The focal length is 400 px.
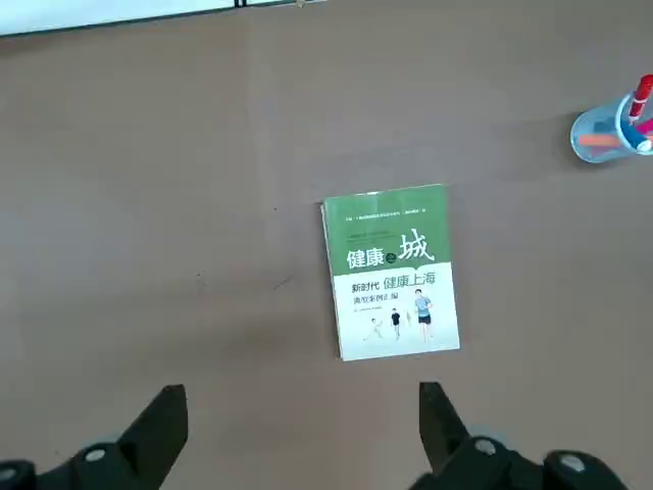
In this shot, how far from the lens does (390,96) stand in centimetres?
60.2

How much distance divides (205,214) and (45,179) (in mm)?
250

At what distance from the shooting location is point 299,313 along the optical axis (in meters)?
0.614

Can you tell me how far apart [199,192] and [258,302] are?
0.629 ft

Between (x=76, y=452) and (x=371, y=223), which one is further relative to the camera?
(x=76, y=452)

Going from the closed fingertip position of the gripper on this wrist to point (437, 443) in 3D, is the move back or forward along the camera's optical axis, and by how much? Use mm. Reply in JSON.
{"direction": "back", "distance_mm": 43}

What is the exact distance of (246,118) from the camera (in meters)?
0.599

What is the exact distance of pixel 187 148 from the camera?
59.9 centimetres

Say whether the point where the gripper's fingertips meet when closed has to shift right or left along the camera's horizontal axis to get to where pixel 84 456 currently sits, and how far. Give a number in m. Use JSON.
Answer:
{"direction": "left", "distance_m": 0.051}

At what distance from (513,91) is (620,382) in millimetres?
494

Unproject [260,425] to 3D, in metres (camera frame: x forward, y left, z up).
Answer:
(0.622, 0.106, -0.282)

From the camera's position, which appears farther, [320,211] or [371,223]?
[320,211]

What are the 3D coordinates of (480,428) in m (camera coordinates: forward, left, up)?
(0.629, -0.244, -0.291)

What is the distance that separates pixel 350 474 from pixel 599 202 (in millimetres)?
583

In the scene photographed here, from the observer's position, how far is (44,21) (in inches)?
22.99

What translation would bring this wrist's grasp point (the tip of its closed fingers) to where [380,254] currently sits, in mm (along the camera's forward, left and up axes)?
(415, -84, 43)

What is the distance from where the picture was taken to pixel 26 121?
59.2 cm

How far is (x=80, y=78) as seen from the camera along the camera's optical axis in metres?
0.591

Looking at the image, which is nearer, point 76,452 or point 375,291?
point 375,291

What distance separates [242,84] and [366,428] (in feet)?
1.865

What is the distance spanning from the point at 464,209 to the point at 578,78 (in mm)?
268

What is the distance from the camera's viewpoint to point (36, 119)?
0.593 meters

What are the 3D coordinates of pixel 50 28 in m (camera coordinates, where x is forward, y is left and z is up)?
(0.585, 0.413, 0.326)

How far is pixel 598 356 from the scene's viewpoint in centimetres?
62.7

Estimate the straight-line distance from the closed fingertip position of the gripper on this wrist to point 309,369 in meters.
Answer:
0.483
